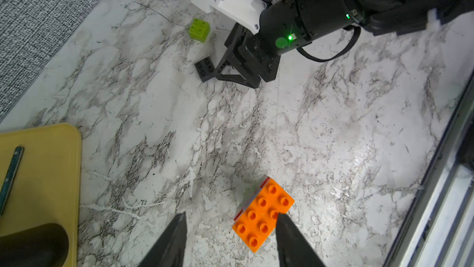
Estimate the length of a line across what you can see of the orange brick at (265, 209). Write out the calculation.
Real span ~ 6.2 cm
Edges: (241, 239), (282, 189)
Apparent span = sqrt((282 - 241)**2 + (239 - 189)**2) = 65 px
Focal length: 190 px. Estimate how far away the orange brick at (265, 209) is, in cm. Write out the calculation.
Depth = focal length * real span / apparent span = 190 * 6.2 / 65 = 18.1 cm
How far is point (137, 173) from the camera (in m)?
0.33
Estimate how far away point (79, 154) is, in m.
0.33
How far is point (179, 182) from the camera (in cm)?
31.9
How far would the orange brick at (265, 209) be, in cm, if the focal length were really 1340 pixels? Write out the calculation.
Depth = focal length * real span / apparent span = 1340 * 6.2 / 65 = 127.8 cm
